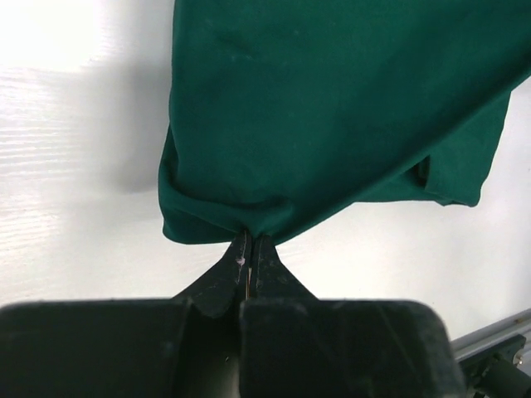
The camera depth at the cloth at (314, 107) is 18.3 cm.
Measured against the claw, the cloth at (314, 107) lies right.
